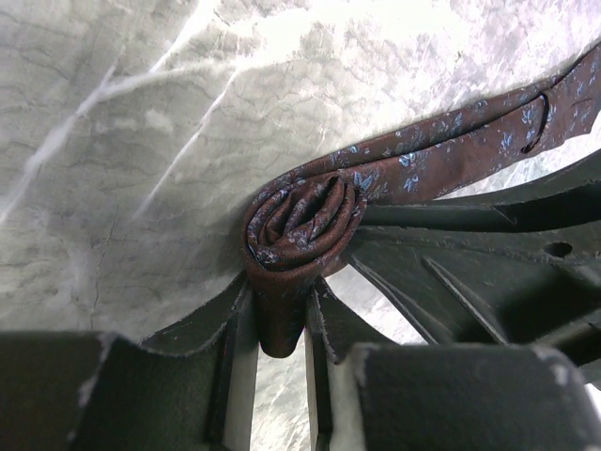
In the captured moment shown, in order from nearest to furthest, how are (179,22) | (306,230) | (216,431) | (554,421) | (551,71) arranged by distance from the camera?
(554,421)
(216,431)
(179,22)
(306,230)
(551,71)

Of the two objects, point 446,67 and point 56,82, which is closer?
point 56,82

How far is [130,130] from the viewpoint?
0.342 feet

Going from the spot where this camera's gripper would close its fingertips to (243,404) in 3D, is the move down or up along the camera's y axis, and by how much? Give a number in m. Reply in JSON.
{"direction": "down", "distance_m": 0.034}

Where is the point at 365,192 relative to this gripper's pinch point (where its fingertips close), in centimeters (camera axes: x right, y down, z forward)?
(3.7, -3.4, 2.1)

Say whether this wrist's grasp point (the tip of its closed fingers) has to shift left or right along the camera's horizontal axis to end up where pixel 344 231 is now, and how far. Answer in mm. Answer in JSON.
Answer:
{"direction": "right", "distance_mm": 23}

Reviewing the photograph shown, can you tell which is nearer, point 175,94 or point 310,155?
point 175,94

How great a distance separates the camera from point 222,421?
0.078m

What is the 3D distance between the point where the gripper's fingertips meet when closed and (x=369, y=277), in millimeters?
37

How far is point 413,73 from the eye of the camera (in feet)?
0.595

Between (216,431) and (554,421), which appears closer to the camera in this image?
(554,421)

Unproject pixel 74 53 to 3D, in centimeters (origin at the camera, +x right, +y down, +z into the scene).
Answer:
(-5.5, -4.3, 8.9)

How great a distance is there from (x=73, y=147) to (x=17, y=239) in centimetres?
2.8

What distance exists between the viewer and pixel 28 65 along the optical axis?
0.085m

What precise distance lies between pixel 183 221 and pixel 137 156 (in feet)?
0.090

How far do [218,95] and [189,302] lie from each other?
0.252ft

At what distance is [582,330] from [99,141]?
0.171m

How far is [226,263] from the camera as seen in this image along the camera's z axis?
0.147m

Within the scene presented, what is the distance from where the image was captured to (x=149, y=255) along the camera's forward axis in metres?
0.123

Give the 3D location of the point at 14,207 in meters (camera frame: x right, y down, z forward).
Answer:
(-0.073, -0.005, 0.093)

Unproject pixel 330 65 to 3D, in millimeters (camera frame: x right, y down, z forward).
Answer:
(12, -64, 144)

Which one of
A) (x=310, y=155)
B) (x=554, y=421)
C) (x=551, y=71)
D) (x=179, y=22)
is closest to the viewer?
(x=554, y=421)

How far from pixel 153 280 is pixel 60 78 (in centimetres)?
6.8

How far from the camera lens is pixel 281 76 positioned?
13.1 cm

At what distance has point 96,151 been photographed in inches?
3.96

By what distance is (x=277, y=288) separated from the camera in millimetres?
121
